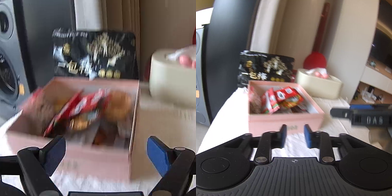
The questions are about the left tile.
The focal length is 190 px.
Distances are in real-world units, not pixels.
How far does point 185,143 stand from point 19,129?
0.294 m

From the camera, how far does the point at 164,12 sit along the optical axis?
70.6 centimetres

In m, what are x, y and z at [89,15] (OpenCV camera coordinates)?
(-0.026, -0.235, 0.508)

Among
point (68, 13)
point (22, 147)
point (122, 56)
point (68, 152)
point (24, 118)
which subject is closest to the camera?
point (68, 152)

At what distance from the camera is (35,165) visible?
0.078 m

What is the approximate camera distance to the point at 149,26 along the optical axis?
30.03 inches

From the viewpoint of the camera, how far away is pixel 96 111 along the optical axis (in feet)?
0.975

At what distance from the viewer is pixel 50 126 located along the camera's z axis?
30.1 cm

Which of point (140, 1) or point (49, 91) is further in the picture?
point (140, 1)

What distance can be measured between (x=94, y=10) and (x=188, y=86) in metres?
0.318

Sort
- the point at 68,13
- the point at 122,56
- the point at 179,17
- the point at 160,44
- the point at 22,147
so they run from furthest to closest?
1. the point at 160,44
2. the point at 179,17
3. the point at 68,13
4. the point at 122,56
5. the point at 22,147

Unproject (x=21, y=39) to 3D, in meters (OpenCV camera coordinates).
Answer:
(-0.352, -0.266, 0.790)

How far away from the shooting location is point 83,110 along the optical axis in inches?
12.15

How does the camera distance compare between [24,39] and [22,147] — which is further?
[24,39]

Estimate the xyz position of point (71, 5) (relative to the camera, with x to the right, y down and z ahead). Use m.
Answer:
(-0.083, -0.281, 0.533)

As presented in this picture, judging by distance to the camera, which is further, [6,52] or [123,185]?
[6,52]

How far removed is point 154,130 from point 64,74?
0.291 metres

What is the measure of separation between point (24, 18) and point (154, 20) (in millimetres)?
563

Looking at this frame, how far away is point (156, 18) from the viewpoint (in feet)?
2.402

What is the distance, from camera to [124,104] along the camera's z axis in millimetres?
341

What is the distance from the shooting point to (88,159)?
0.248m

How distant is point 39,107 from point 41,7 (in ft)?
1.583

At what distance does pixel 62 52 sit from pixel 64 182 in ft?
1.143
